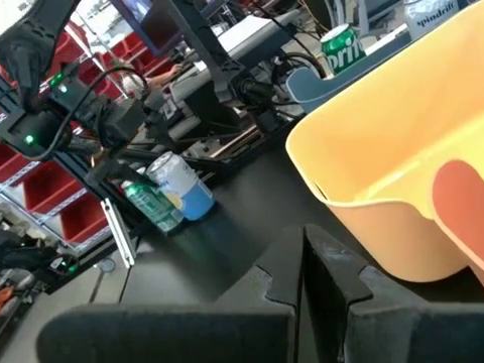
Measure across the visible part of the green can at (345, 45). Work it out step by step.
Physical size: about 5.9 cm
Edge pixels: (326, 55), (358, 39)
Size in pixels = sqrt((358 - 326)^2 + (55 - 39)^2) = 36 px
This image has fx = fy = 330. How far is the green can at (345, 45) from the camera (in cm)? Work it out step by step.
Depth = focal length * physical size / size in pixels = 330 * 5.9 / 36 = 54.1 cm
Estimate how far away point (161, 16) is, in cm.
115.0
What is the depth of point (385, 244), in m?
0.23
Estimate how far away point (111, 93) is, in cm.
202.3
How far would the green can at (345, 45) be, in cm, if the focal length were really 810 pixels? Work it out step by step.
Depth = focal length * physical size / size in pixels = 810 * 5.9 / 36 = 132.8 cm
